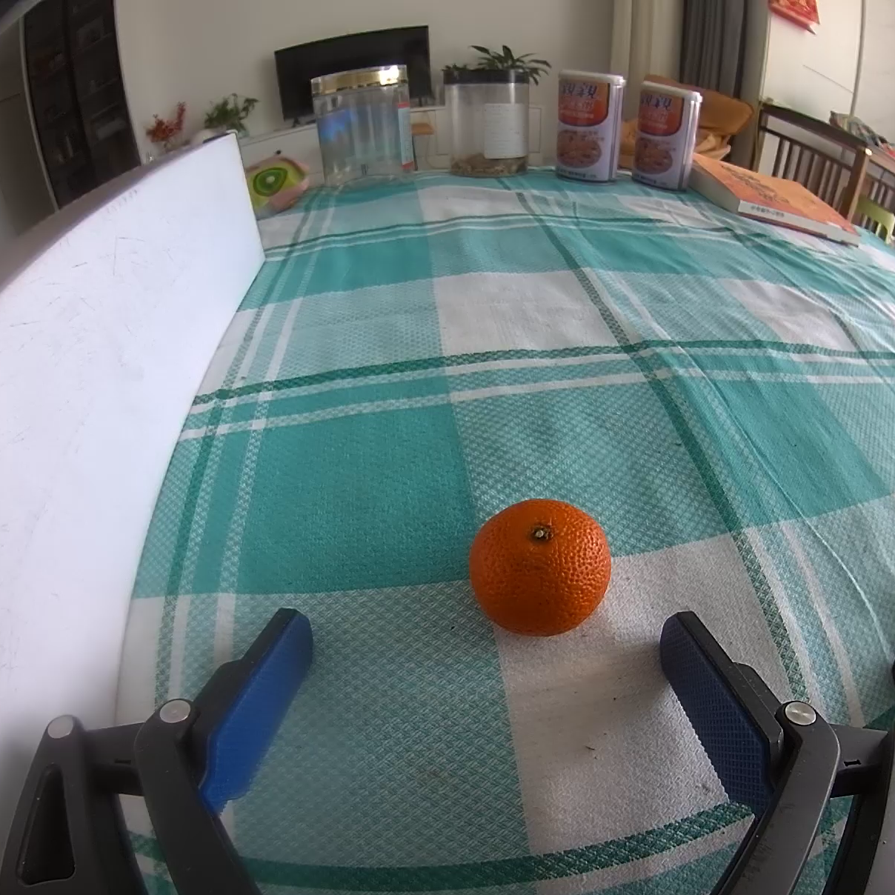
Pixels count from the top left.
Question: For a grab at the centre of this view, which way should the robot correct to get the orange book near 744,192, left or right? Answer in JSON.
Answer: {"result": "right"}

Question: If two balls were rolled at equal speed straight from the camera, one to the small orange near 538,556 and one to the orange book, which object would be hit first, the small orange near 538,556 or the orange book? Answer in JSON.
Answer: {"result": "the small orange"}

Question: If the two objects switched spots, which would shift left in the camera's view, the orange book or the small orange near 538,556? Answer in JSON.
Answer: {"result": "the orange book"}

